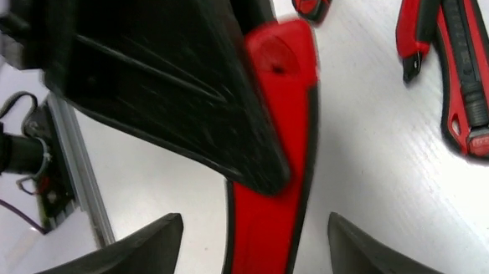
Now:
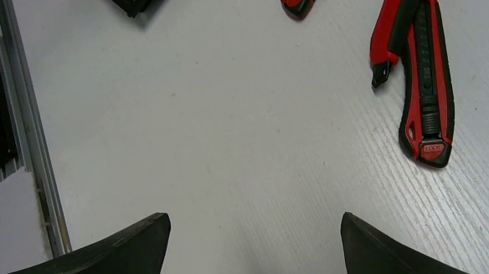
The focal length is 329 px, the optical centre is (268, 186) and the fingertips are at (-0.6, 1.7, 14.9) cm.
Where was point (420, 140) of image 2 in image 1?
[467, 135]
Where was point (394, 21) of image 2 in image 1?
[419, 7]
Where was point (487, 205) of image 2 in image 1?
out of view
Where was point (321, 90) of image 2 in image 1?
[349, 94]
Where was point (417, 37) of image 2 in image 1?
[448, 19]
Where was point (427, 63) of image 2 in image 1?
[464, 46]
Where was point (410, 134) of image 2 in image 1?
[455, 129]
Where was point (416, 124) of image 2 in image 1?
[460, 117]
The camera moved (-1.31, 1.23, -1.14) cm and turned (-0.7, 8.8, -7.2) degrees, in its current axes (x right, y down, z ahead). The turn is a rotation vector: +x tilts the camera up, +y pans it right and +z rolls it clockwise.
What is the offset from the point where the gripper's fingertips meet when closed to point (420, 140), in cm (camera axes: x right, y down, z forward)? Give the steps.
Match in image 1: (467, 135)
Lens distortion: small
Corrected for the turn = (467, 135) rotated by (0.7, -8.8, 7.2) degrees = (408, 155)
Disparity in y = 155 - 140 = 15 px
Pixels from centre = 155 - 186 = -31 px
Depth = (focal length · move down - pixels from centre · move ahead) / disparity = (329 · 1.23 - (-31) · (-1.14)) / 15 = (404.67 - 35.34) / 15 = 369.33 / 15 = 24.6 cm
Right of the camera = (x - centre x) · depth / focal length = (420 - 268) · 24.6 / 329 = 11.4 cm
Down from the camera = (y - centre y) · depth / focal length = (140 - 186) · 24.6 / 329 = -3.4 cm
Offset = (right, down, depth) - fingertips = (11.4, -3.4, 24.6) - (-0.6, 1.7, 14.9) = (12.0, -5.1, 9.7) cm
Between the fingers? no
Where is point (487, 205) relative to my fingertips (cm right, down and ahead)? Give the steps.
Match in image 1: out of view, so can't triangulate
Depth by eye ≈ 24.5 cm
Right of the camera ≈ 16.6 cm
Down from the camera ≈ 1.5 cm
Offset = (right, down, depth) - fingertips = (16.6, 1.5, 24.5) - (-0.6, 1.7, 14.9) = (17.2, -0.2, 9.6) cm
Between the fingers? no
